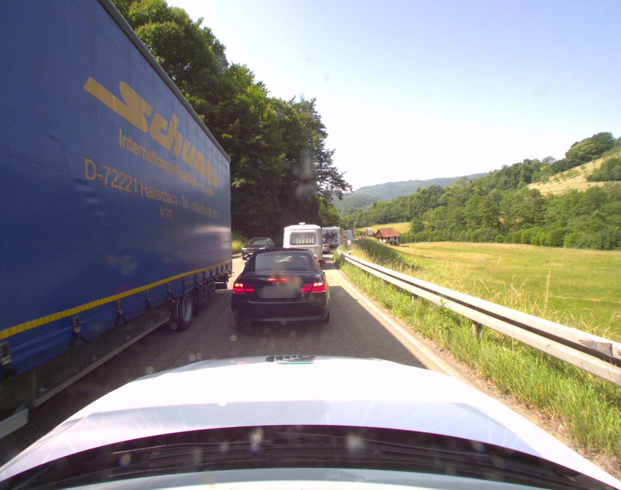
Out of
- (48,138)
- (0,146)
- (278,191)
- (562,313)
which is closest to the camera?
(0,146)

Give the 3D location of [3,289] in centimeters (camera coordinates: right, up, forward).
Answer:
(-194, -28, 177)

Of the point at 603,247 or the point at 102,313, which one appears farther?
the point at 603,247

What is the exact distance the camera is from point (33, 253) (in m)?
1.99

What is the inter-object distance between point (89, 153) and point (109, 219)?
25.5 inches

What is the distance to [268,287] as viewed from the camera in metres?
4.83

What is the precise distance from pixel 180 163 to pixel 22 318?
354 cm

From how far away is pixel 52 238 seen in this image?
2173mm

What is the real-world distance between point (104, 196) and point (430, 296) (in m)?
4.85

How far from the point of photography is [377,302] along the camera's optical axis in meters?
7.39

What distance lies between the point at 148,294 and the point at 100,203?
1343 millimetres

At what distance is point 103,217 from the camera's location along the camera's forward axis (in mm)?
2796

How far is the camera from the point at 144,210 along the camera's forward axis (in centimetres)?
360

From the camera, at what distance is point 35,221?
201 centimetres

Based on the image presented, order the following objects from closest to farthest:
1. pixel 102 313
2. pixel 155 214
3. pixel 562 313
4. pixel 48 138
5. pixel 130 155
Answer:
pixel 48 138, pixel 102 313, pixel 130 155, pixel 155 214, pixel 562 313

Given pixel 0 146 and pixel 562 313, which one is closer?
pixel 0 146

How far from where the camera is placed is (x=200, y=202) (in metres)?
5.92

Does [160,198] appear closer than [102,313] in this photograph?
No

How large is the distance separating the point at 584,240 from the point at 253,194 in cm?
8954

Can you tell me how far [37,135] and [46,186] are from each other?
14.4 inches

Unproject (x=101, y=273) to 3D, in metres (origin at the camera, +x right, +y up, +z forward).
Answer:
(-1.99, -0.27, 2.74)

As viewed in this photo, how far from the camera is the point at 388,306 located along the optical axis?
21.9ft

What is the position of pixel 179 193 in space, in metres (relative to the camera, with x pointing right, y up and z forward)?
(-2.14, 0.83, 4.75)
